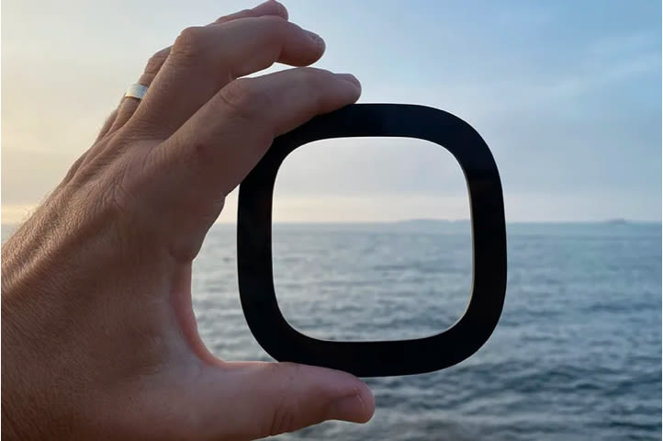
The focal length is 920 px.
From where the picture was taken, the rounded square shape is about 35 centimetres away.
From where the picture was taken, pixel column 119, row 220 is about 34 centimetres away.
The Euclidean distance from pixel column 196, row 44 to the rounded square shape @ column 481, row 238 measures 14 centimetres.
The distance from the camera to pixel column 129, row 333 comes out to 33 centimetres.
Relative to the camera, pixel column 196, row 44 sits at a depth of 38 centimetres.
Looking through the camera, pixel column 157, row 197 is about 34 centimetres away.
